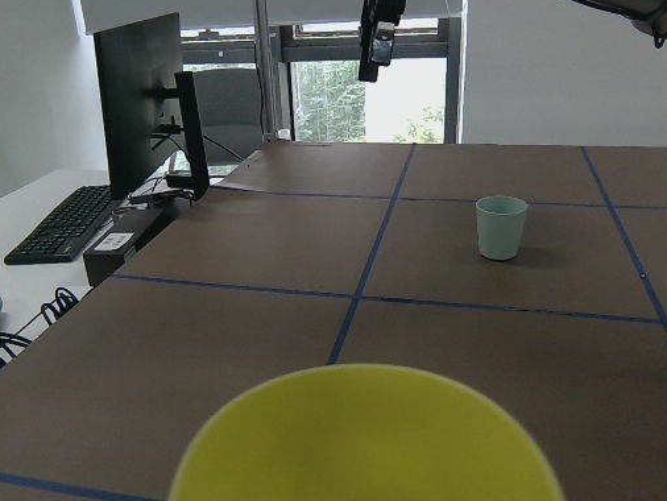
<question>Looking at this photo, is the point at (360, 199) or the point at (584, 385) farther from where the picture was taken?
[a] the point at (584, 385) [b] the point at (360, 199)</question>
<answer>b</answer>
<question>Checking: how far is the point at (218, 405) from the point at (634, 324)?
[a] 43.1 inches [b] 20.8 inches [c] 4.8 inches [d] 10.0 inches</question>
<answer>b</answer>
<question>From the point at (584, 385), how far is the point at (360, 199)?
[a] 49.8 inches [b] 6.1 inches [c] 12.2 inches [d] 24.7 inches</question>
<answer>d</answer>
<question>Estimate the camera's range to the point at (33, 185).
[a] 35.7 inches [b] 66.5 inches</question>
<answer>b</answer>
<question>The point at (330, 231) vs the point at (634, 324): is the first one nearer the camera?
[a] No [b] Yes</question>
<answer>a</answer>
